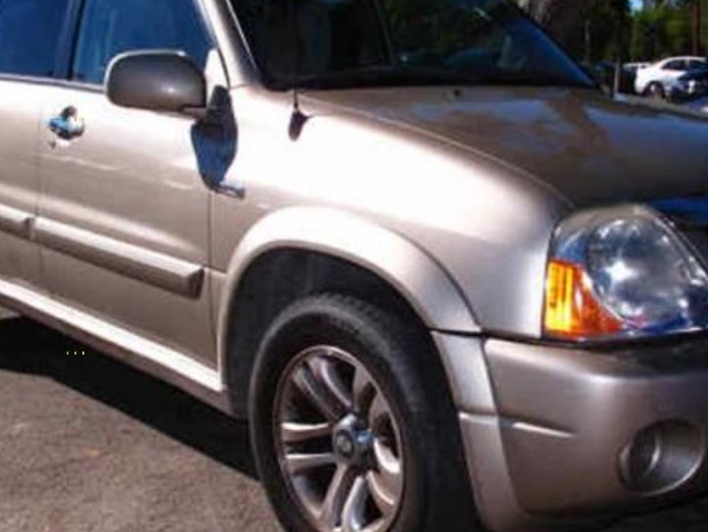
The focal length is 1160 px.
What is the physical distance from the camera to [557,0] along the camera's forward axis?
7.23 meters

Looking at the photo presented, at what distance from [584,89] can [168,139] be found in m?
1.51

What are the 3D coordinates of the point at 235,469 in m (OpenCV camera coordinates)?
(-0.43, 0.74, 4.22)

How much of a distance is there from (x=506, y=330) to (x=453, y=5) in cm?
201

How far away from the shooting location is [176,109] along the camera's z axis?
3594 millimetres

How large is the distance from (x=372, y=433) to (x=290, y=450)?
0.35 meters

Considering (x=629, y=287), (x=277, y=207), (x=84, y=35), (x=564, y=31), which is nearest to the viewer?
(x=629, y=287)

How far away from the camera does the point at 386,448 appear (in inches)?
124

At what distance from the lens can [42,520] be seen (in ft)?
12.3

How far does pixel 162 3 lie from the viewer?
4032mm

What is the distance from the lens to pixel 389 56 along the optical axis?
408cm

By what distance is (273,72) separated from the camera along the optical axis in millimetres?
3655

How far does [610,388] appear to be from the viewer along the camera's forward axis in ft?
8.60

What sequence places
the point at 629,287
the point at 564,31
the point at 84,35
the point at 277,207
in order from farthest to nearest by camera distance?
the point at 564,31, the point at 84,35, the point at 277,207, the point at 629,287

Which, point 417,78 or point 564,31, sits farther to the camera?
point 564,31

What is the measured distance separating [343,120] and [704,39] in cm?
6739

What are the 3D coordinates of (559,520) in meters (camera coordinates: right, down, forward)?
(0.50, 0.62, 2.84)

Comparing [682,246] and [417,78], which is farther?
[417,78]

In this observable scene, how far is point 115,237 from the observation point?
4.01 m

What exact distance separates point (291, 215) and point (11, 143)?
1836 millimetres

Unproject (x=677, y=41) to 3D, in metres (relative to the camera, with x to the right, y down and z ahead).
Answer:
(18.77, -13.04, 67.15)

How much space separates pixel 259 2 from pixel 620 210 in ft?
5.26

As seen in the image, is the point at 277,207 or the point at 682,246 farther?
the point at 277,207
